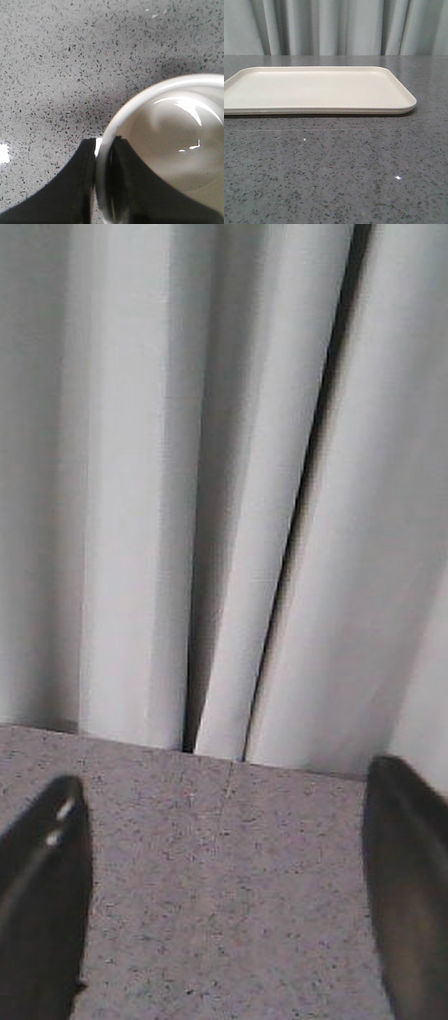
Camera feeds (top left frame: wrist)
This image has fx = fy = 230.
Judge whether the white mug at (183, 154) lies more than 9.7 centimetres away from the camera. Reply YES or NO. YES
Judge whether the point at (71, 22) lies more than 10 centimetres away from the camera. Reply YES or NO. YES
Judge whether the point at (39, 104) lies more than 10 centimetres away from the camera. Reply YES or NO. YES
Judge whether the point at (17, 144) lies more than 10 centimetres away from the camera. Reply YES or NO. YES
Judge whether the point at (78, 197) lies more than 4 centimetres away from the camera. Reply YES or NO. YES
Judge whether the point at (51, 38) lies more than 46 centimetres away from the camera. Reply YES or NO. NO
